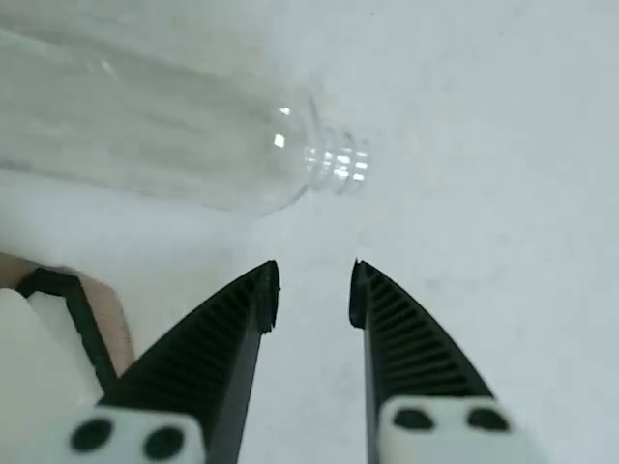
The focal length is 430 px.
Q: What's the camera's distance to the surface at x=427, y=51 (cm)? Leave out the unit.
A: 17
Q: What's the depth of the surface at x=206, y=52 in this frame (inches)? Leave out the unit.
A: 6
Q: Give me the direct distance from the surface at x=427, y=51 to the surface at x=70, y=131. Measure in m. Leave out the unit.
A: 0.13
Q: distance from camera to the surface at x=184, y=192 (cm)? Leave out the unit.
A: 16
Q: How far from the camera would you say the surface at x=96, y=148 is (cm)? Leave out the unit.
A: 15
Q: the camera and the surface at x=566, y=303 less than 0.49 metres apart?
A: yes
